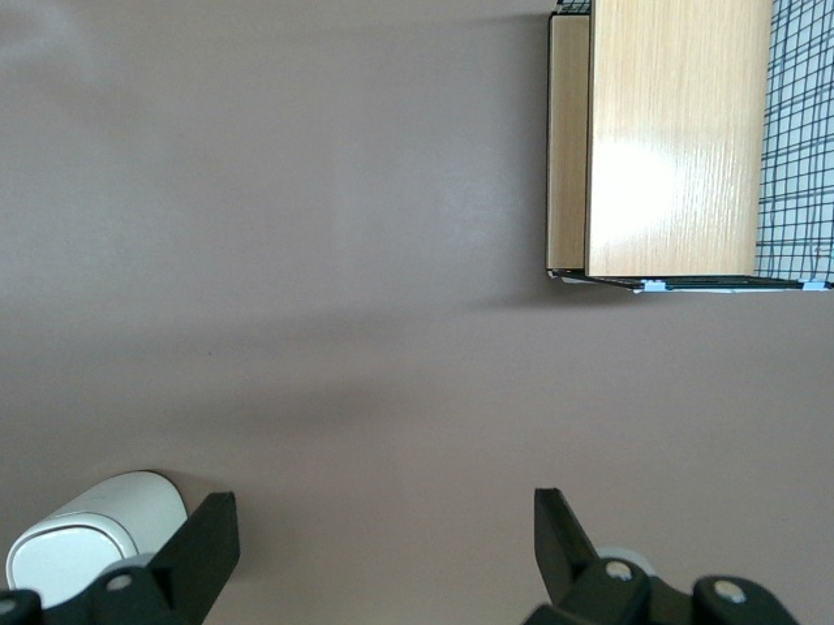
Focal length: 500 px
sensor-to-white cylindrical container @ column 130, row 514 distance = 0.540 m
